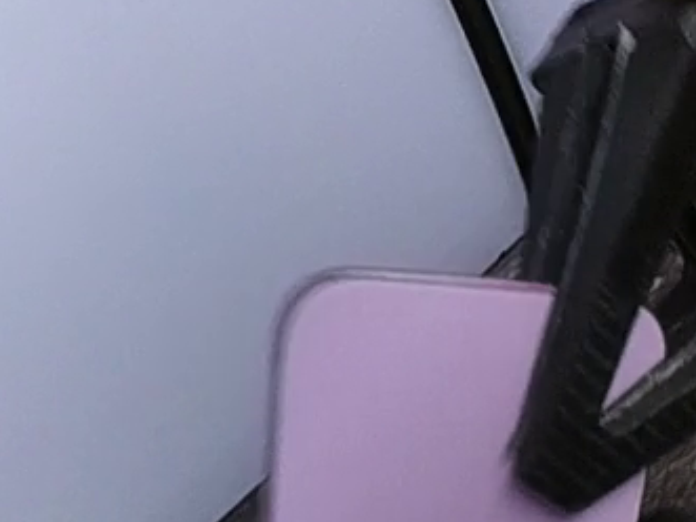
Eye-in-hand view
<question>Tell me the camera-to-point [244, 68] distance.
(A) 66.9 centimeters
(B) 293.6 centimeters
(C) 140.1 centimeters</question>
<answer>(A) 66.9 centimeters</answer>
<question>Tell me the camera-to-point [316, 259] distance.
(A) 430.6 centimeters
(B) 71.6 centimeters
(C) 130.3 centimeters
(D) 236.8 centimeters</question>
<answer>(B) 71.6 centimeters</answer>
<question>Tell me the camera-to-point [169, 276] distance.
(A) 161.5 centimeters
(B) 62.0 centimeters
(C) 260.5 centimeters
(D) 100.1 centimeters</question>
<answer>(B) 62.0 centimeters</answer>
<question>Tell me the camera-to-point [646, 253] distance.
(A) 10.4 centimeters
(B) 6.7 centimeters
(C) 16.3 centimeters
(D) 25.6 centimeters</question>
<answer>(A) 10.4 centimeters</answer>
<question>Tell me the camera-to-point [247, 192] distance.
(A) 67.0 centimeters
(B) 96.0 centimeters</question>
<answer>(A) 67.0 centimeters</answer>
